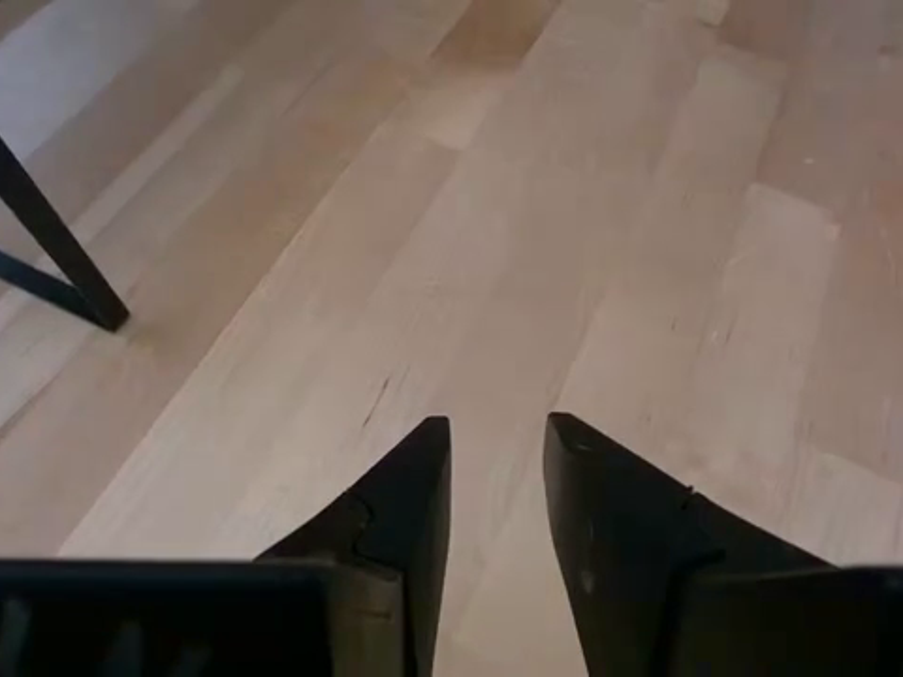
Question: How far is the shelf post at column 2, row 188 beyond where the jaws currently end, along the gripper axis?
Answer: 9.0 cm

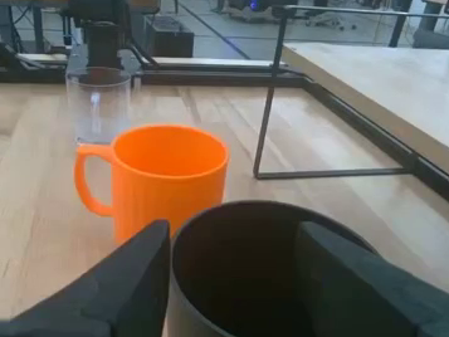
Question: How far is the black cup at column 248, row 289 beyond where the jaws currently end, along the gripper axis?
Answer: 5.3 cm

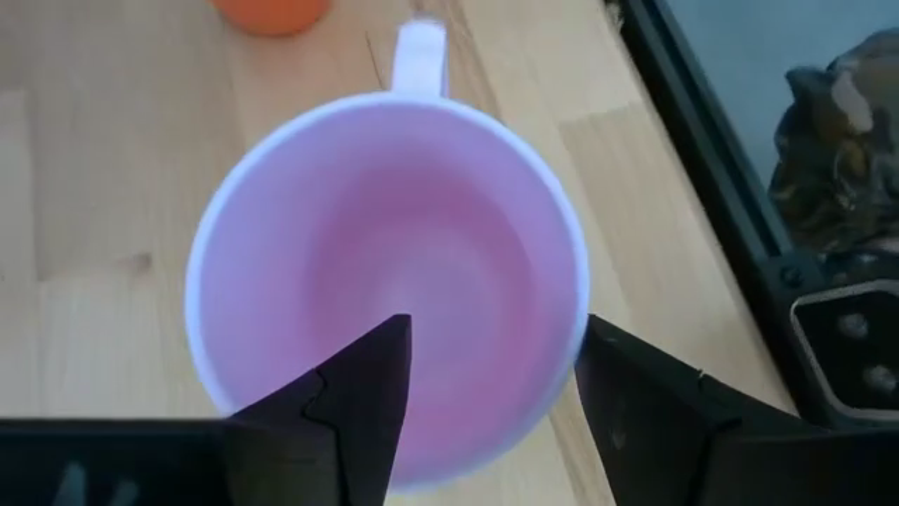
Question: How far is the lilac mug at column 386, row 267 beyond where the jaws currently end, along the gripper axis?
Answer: 4.6 cm

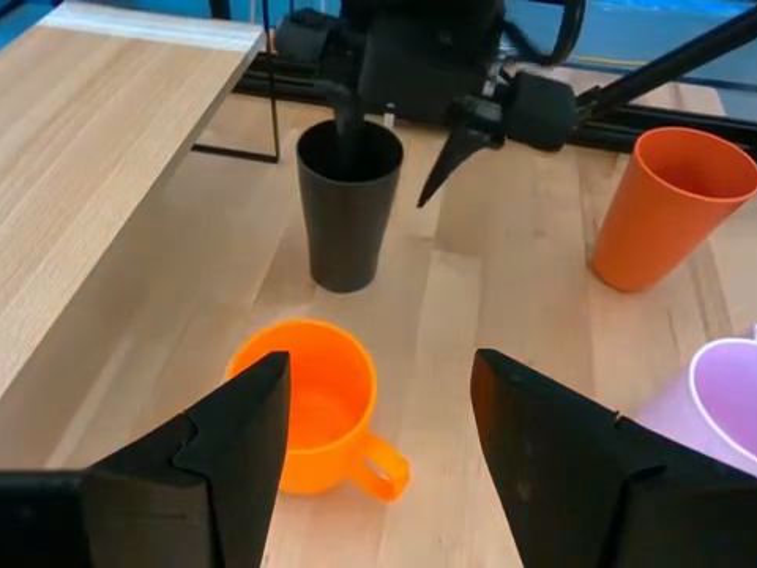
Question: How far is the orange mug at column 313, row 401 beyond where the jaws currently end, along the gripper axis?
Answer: 22.9 cm

